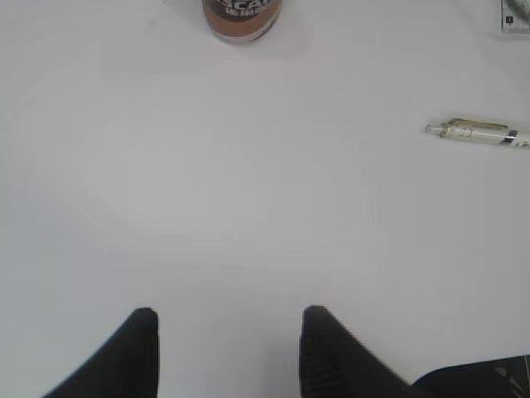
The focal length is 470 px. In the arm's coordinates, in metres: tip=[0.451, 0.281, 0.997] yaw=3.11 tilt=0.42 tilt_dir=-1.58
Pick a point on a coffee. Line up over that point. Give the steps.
Coffee: at (237, 19)
Going straight down, the gripper lands at: (229, 276)
Offset right in the image ≈ 0.004 m
Offset up in the image ≈ 0.176 m
Image right, in the arm's axes = (cos(yaw), sin(yaw)) = (cos(3.11), sin(3.11)) = (-1.000, 0.032)
Image up, in the arm's axes = (-sin(yaw), cos(yaw)) = (-0.032, -1.000)
Move = offset right · image right + offset up · image up = 0.004 · (-1.000, 0.032) + 0.176 · (-0.032, -1.000) = (-0.010, -0.176) m
Goal = tip + move = (0.451, 0.281) + (-0.010, -0.176) = (0.441, 0.105) m
Length of the move = √((-0.010)² + (-0.176)²) = 0.176 m
Already lined up (within 0.02 m)? 0.176 ≥ 0.02, so no
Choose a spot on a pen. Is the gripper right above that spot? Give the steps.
Pen: at (458, 129)
Going straight down, the gripper lands at: (229, 276)
Offset right in the image ≈ 0.165 m
Offset up in the image ≈ 0.108 m
Image right, in the arm's axes = (cos(yaw), sin(yaw)) = (cos(3.11), sin(3.11)) = (-1.000, 0.032)
Image up, in the arm's axes = (-sin(yaw), cos(yaw)) = (-0.032, -1.000)
Move = offset right · image right + offset up · image up = 0.165 · (-1.000, 0.032) + 0.108 · (-0.032, -1.000) = (-0.168, -0.103) m
Goal = tip + move = (0.451, 0.281) + (-0.168, -0.103) = (0.283, 0.178) m
Length of the move = √((-0.168)² + (-0.103)²) = 0.197 m
Lined up (within 0.02 m)? 0.197 ≥ 0.02, so no
